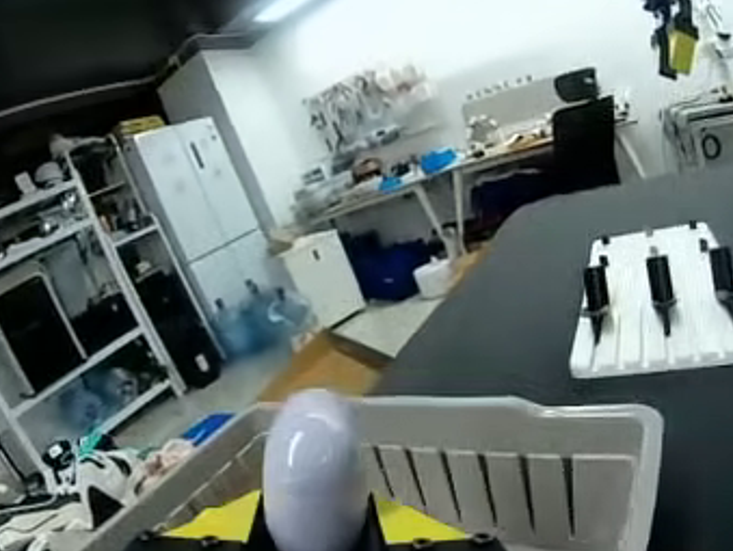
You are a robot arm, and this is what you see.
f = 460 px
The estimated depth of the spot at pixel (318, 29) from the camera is 3.57 m.
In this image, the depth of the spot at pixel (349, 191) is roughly 3.61 m.
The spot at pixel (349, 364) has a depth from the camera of 0.70 m.
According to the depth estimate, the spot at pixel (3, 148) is 2.90 m from the camera.
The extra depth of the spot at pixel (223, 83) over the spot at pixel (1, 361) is 1.54 m.
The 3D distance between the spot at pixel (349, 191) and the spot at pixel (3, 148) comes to 3.06 m.
